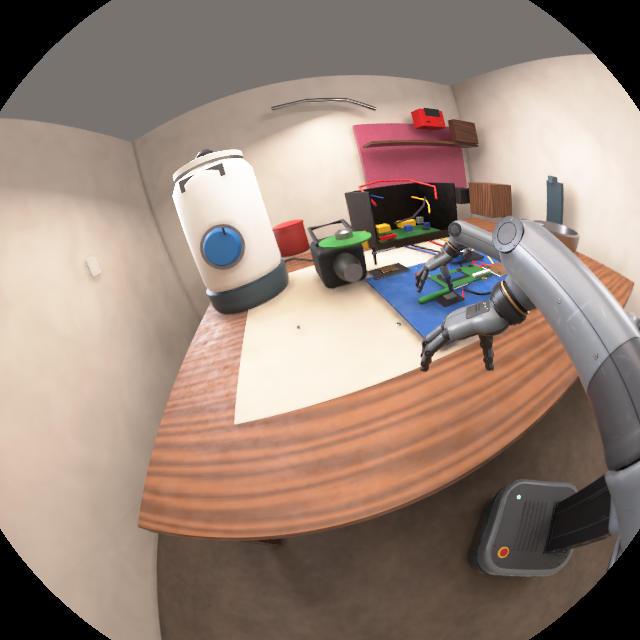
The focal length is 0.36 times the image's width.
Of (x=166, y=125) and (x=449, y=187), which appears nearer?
(x=449, y=187)

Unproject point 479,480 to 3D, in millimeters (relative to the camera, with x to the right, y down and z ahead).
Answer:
(798, 803, 756)

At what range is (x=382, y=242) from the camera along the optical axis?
4.770 ft

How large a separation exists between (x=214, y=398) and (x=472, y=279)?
1051 mm

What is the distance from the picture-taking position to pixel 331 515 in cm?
31.2

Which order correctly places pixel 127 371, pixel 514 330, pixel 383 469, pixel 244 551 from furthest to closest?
1. pixel 127 371
2. pixel 244 551
3. pixel 514 330
4. pixel 383 469

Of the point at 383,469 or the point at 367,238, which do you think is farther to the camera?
the point at 367,238

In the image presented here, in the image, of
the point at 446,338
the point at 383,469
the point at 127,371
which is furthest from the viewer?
the point at 127,371

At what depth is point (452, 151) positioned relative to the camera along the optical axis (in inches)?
79.87

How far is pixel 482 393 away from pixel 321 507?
43.3 cm

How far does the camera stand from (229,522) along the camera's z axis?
1.027ft

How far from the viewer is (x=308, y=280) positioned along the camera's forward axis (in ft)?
4.051

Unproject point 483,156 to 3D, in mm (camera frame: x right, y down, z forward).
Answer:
(2070, -2070, 1865)

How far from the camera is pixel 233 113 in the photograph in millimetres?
1553

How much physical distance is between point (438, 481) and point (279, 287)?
3.460 ft

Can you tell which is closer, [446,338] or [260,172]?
[446,338]

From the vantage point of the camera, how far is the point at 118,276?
4.185 feet

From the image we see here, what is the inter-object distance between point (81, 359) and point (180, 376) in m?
0.810

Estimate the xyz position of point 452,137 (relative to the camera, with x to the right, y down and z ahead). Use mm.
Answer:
(1487, -2048, 1702)

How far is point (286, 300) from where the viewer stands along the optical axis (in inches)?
42.82

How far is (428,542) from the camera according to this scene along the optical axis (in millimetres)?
598

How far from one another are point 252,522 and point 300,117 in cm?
284.8

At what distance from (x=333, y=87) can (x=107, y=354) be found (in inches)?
124.04
